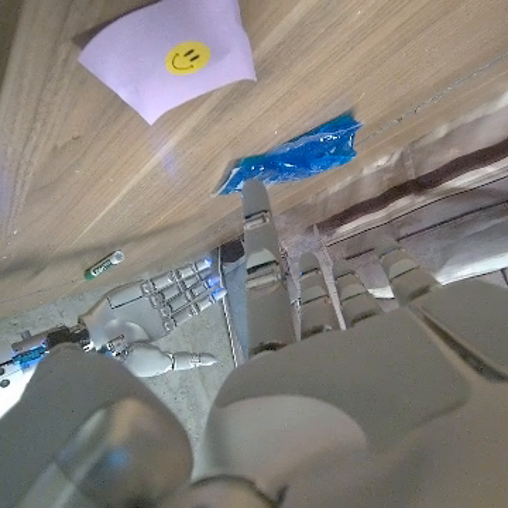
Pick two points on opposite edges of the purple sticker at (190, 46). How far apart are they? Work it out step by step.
True size ≈ 7.4 cm
Opposite edges: (104, 83), (240, 25)
Size in the image = √((240 - 104)² + (83 - 25)²) = 148 px
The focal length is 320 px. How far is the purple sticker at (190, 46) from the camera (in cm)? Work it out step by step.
Distance = focal length · true size / size in the image = 320 · 7.4 / 148 = 16.0 cm
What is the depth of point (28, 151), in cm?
19.8
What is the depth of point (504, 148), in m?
0.637
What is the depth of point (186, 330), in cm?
112.8
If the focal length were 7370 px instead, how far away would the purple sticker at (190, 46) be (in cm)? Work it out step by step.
Distance = focal length · true size / size in the image = 7370 · 7.4 / 148 = 368.5 cm
